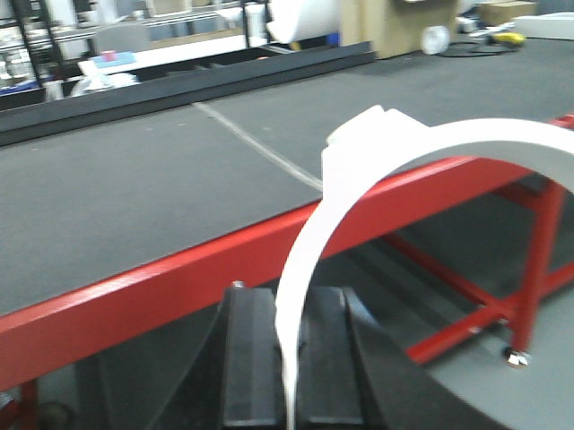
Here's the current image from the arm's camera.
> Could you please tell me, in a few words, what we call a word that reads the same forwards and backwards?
A palindrome
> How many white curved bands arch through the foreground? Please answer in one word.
One
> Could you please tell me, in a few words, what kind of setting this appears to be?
An indoor workshop-like space
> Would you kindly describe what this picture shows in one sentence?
A white curved band rises from dark gripper fingers in front of a large dark-topped table with a red frame, with assorted items in the background.
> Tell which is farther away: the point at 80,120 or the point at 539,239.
The point at 80,120
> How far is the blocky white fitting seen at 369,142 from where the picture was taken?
14 cm
